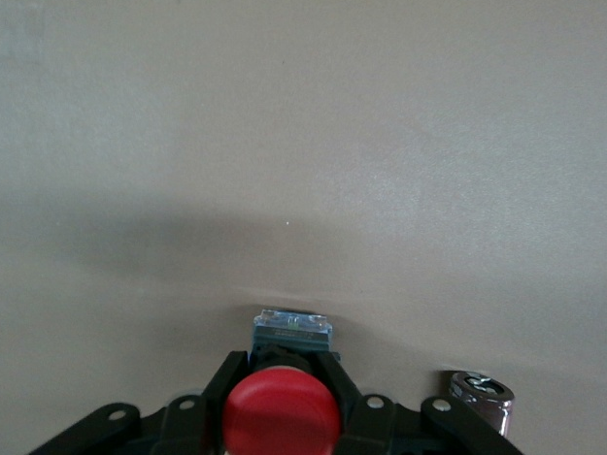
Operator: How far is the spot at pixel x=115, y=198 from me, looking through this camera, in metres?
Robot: 0.202 m
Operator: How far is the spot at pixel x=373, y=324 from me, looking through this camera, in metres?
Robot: 0.203 m
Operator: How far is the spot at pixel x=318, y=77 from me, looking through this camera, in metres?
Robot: 0.197 m
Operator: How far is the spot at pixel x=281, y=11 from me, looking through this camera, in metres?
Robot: 0.195 m
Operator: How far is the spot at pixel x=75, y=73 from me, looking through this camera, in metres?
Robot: 0.199 m
